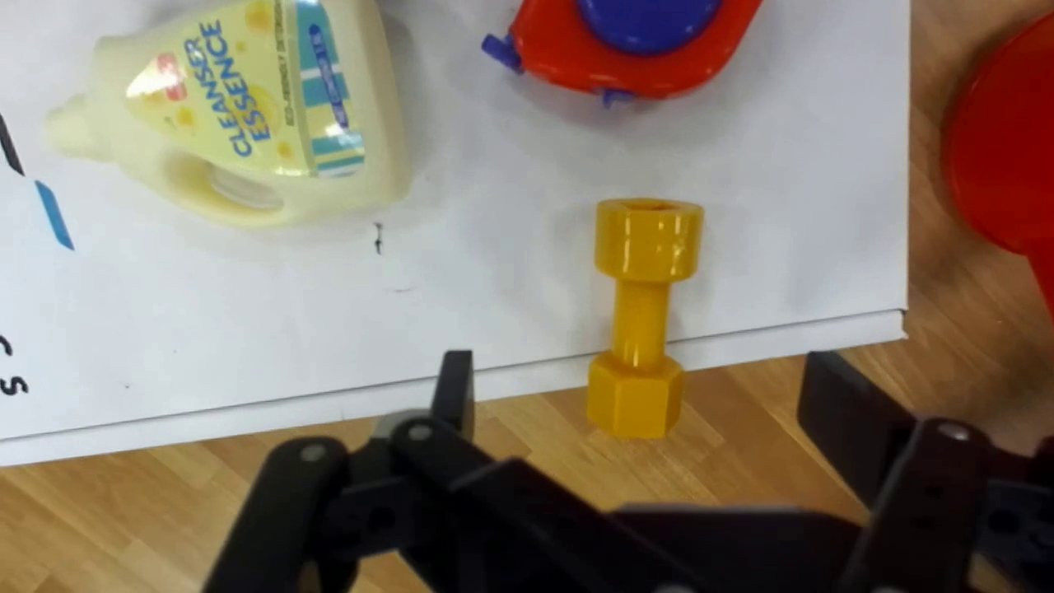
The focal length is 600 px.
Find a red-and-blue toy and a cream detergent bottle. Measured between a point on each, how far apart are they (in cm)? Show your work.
Red-and-blue toy: pixel (634, 49), depth ≈ 14.4 cm
Cream detergent bottle: pixel (256, 108), depth ≈ 15.0 cm
Offset in the image plane ≈ 9.4 cm
Depth offset = 15.0 − 14.4 = 0.6 cm
Total distance = √(offset in the image plane² + depth offset²) = √(9.4² + 0.6²) = 9.4 cm
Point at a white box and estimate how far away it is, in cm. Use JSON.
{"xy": [288, 329], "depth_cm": 20.2}
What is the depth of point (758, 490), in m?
0.334
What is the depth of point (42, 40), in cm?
17.8
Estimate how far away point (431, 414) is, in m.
0.126
